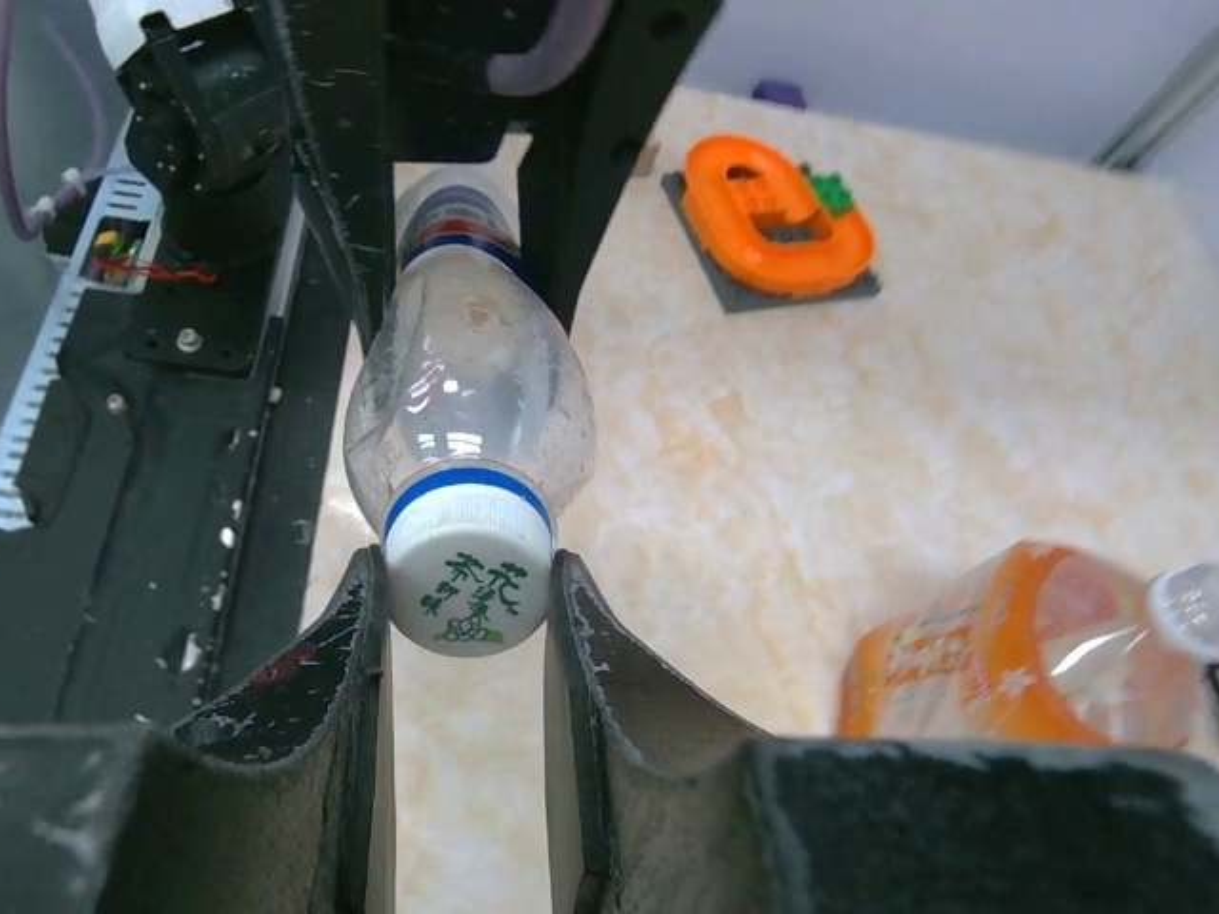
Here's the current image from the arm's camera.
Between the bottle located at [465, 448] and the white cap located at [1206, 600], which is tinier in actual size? the white cap
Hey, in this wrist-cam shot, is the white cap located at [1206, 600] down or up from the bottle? down
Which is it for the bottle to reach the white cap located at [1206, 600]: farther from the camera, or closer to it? farther
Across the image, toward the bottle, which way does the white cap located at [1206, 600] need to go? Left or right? left
